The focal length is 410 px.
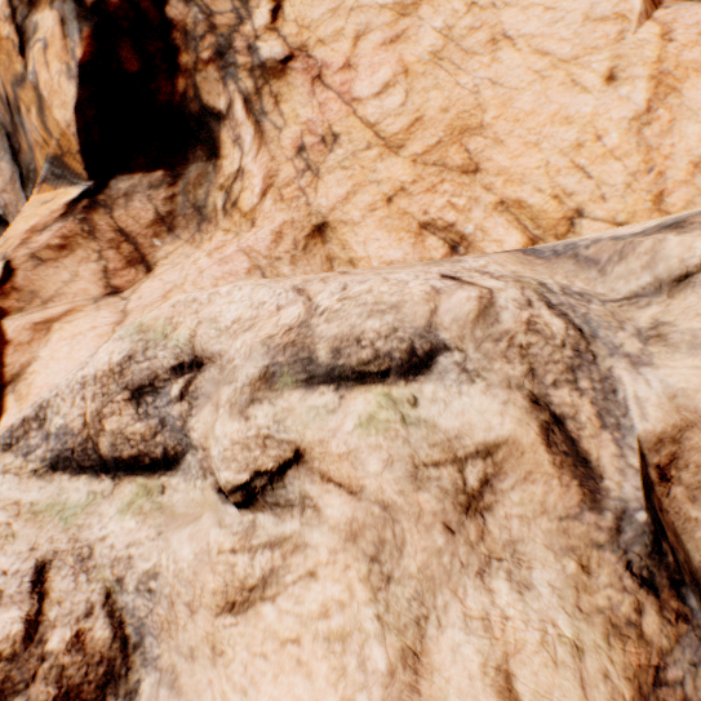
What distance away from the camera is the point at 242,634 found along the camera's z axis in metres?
3.01

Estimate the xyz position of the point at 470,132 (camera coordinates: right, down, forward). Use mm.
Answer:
(2387, -4349, 8071)

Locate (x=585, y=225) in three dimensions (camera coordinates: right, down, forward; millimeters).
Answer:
(4142, -2221, 7215)

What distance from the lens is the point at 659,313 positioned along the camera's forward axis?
273cm

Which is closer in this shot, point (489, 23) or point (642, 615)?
point (642, 615)

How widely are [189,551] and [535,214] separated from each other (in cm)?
748

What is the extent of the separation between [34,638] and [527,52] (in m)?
11.6

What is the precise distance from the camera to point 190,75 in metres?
9.27

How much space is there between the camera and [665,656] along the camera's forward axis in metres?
2.17

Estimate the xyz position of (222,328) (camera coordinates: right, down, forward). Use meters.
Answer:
(-1.26, -0.23, 4.07)

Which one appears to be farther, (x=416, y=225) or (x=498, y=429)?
(x=416, y=225)

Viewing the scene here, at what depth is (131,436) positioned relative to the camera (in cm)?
423

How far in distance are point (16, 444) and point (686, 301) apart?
6151 mm

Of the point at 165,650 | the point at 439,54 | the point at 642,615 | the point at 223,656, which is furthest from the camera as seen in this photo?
the point at 439,54

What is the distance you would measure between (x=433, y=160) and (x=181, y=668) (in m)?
8.28

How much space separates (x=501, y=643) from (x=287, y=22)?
11813mm

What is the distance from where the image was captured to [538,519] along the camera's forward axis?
7.93 feet

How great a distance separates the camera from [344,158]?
8354 millimetres

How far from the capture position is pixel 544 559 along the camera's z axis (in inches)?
92.4

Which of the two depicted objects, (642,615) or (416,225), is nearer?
(642,615)

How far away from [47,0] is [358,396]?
11.6m

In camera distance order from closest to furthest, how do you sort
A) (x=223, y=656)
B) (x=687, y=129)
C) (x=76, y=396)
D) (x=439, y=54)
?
1. (x=223, y=656)
2. (x=76, y=396)
3. (x=687, y=129)
4. (x=439, y=54)

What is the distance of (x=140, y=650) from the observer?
3558mm
